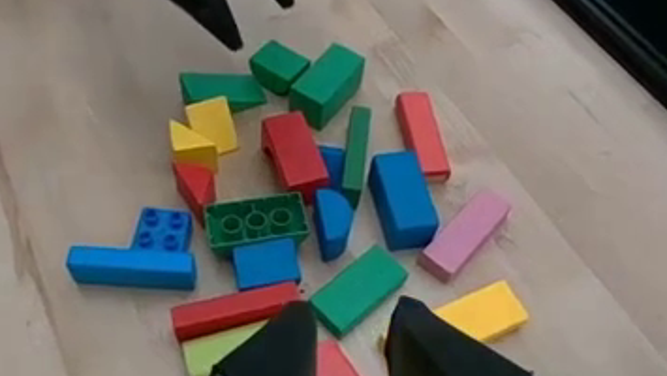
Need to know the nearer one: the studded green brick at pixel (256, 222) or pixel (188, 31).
Should be the studded green brick at pixel (256, 222).
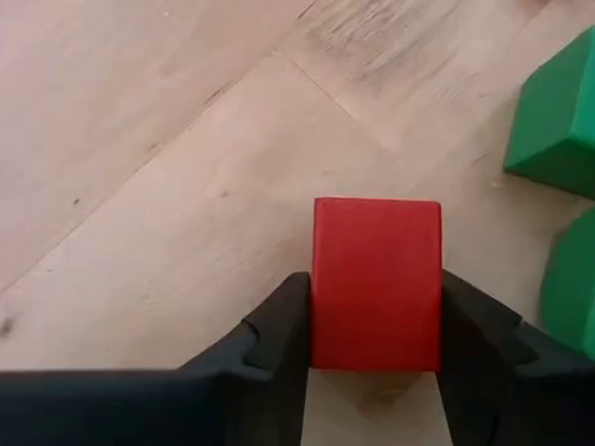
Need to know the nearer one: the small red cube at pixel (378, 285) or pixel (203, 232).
Should be the small red cube at pixel (378, 285).
